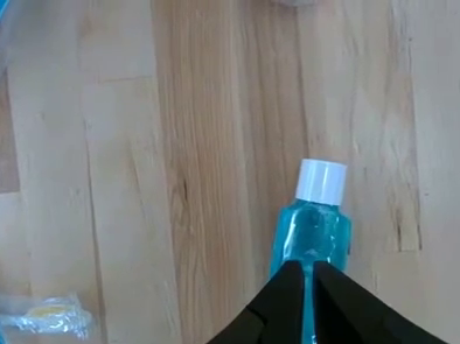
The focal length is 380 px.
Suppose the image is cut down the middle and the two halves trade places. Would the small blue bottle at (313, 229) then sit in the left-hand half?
Yes.

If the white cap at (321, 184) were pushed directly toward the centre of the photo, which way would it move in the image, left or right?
Left.

